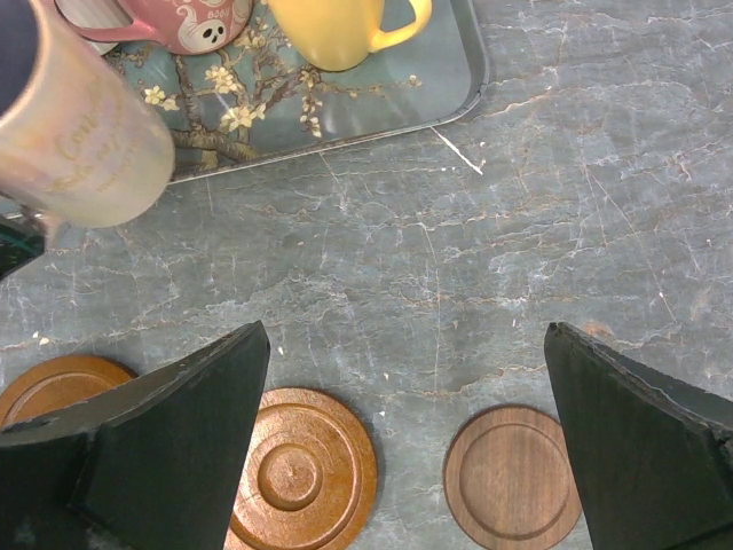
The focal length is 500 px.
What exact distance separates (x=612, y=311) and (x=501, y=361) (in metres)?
0.084

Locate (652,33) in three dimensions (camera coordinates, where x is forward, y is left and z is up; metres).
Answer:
(0.361, -0.220, 0.186)

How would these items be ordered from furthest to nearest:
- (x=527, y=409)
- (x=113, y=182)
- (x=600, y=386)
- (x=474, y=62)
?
1. (x=474, y=62)
2. (x=527, y=409)
3. (x=113, y=182)
4. (x=600, y=386)

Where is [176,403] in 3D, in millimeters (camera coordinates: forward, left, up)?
(95, 35, -24)

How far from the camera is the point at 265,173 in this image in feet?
1.195

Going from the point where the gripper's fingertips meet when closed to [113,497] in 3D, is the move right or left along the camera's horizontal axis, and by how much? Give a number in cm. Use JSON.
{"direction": "left", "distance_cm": 4.9}

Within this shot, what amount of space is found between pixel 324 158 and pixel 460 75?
11.9 cm

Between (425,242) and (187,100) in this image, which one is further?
(187,100)

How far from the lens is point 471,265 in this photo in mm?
337

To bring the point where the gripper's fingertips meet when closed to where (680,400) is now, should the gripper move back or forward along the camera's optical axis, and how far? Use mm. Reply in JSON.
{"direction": "back", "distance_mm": 68}

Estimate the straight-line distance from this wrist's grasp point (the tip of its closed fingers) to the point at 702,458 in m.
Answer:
0.091

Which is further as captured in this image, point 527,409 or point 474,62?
point 474,62

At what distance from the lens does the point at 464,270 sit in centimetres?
33.7

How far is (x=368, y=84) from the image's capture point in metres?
0.366

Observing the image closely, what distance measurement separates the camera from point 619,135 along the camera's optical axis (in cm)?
34.7

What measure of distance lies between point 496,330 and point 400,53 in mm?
217

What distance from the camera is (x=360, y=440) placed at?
0.309 m

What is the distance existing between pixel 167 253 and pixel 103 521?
30.6cm

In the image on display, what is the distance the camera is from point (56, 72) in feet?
0.682

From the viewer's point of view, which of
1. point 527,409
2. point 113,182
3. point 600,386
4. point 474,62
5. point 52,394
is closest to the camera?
point 600,386

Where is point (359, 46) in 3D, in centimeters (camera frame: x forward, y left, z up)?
(33.9, 0.4, 15.6)

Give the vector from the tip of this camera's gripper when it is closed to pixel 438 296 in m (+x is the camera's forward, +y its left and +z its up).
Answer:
(0.186, -0.038, 0.003)

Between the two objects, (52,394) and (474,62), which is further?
(474,62)

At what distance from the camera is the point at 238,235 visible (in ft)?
1.170

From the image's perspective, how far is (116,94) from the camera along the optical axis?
0.244 m

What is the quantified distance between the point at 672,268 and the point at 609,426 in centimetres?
28.0

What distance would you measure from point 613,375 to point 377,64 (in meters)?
0.328
